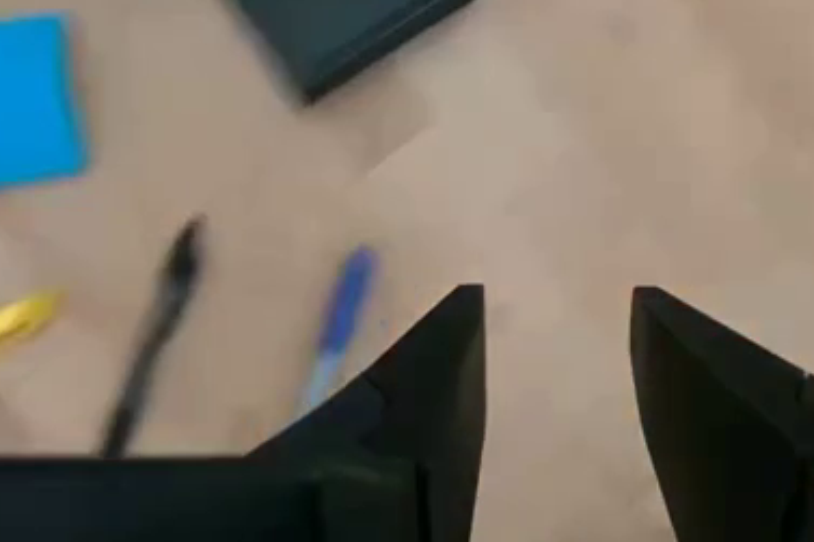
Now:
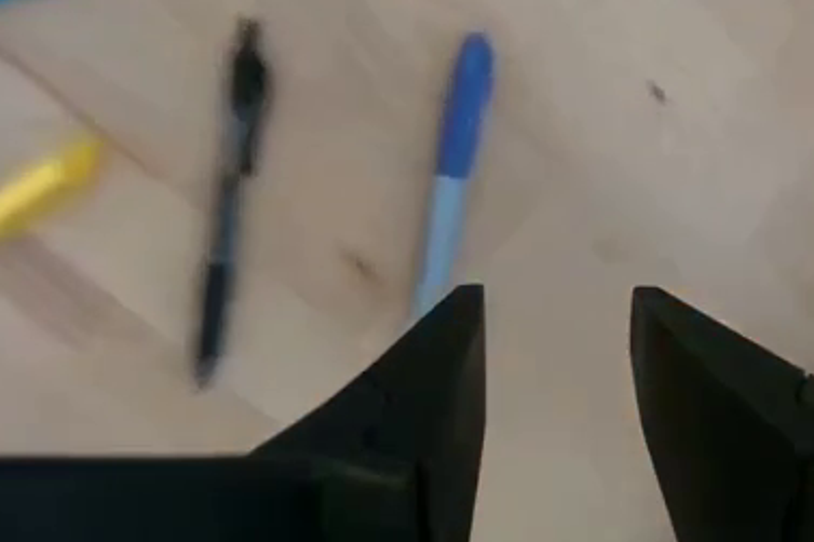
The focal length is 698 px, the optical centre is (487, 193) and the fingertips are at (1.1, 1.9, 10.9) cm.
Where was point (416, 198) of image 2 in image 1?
[298, 370]
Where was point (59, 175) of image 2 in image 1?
[22, 314]
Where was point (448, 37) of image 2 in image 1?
[343, 249]
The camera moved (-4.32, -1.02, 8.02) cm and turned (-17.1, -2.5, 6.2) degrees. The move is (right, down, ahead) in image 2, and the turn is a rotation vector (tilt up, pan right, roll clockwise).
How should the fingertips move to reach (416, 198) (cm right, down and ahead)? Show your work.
Same point in image 1: (298, 370)
Lens distortion: small
Without the rotation = (298, 370) rotated by (17.1, 2.5, -6.2) degrees = (344, 174)
Parallax in x = 344 - 416 = -72 px
Pixels from centre = 344 - 487 = -143 px
Depth = (focal length * move right - pixels from centre * move ahead) / parallax = (698 * (-4.32) - (-143) * 8.02) / (-72) = (-3015.36 - (-1146.86)) / (-72) = -1868.5 / (-72) = 26.0 cm
Right of the camera = (x - centre x) * depth / focal length = (416 - 487) * 26.0 / 698 = -2.6 cm
Down from the camera = (y - centre y) * depth / focal length = (198 - 193) * 26.0 / 698 = 0.2 cm
From the fingertips = (right, down, depth) - fingertips = (-2.6, 0.2, 26.0) - (1.1, 1.9, 10.9) = (-3.7, -1.7, 15.1) cm
Is that point where the fingertips would close? no
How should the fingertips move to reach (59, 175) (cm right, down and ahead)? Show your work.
Same point in image 1: (22, 314)
Lens distortion: small, but the shift is too small to rely on once the turn is undone
Depth by eye: about 23.9 cm
Right of the camera = (x - centre x) * depth / focal length = (59 - 487) * 23.9 / 698 = -14.7 cm
Down from the camera = (y - centre y) * depth / focal length = (175 - 193) * 23.9 / 698 = -0.6 cm
From the fingertips = (right, down, depth) - fingertips = (-14.7, -0.6, 23.9) - (1.1, 1.9, 10.9) = (-15.8, -2.5, 13.0) cm
Is that point where the fingertips would close? no
